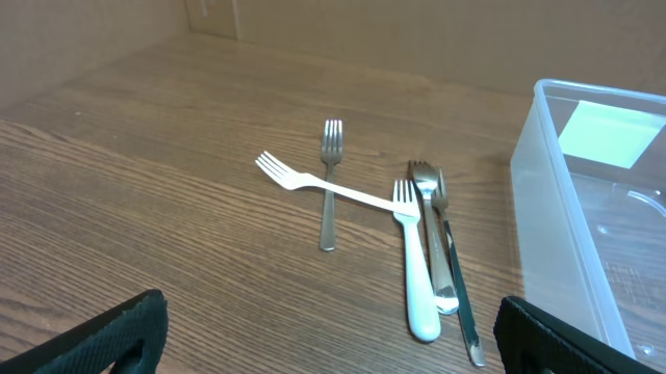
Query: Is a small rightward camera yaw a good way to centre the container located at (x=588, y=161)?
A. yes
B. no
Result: A. yes
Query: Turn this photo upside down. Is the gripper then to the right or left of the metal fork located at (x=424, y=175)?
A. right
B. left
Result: A. right
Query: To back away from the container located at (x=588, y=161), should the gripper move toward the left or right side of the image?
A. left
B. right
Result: A. left
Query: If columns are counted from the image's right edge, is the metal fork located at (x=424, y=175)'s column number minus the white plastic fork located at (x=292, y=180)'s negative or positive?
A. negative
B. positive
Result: A. negative
